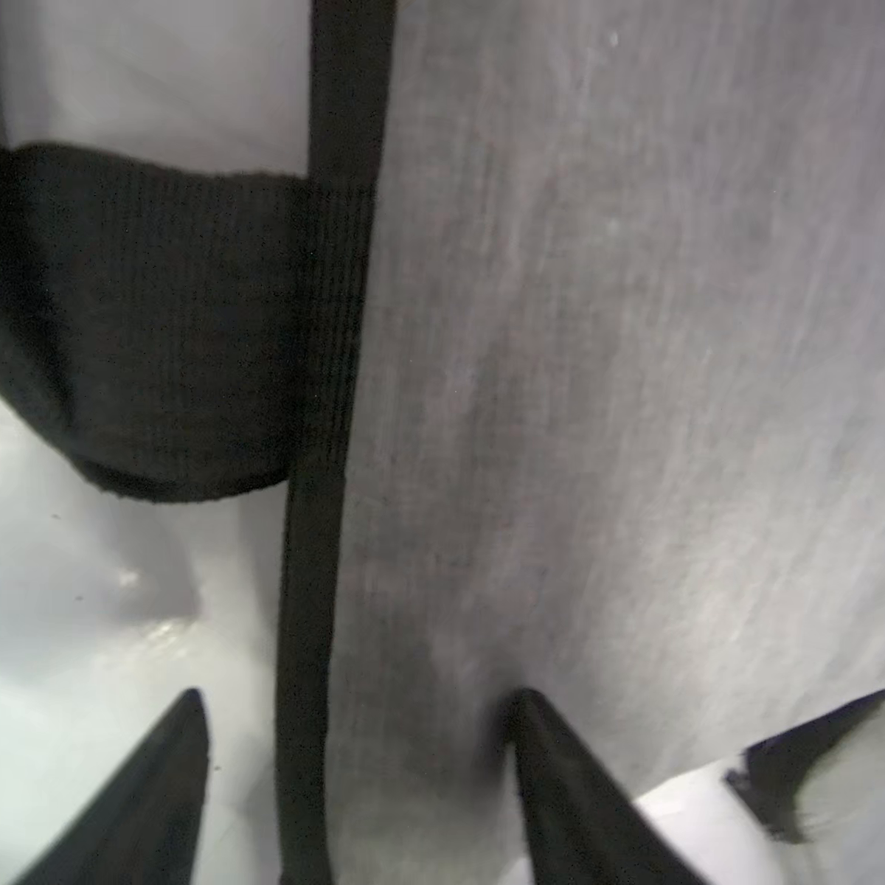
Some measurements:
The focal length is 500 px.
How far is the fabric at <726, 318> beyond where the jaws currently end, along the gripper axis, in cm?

3.2 cm.

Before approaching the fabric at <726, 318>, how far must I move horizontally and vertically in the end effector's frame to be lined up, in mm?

Right 68 mm / up 64 mm.

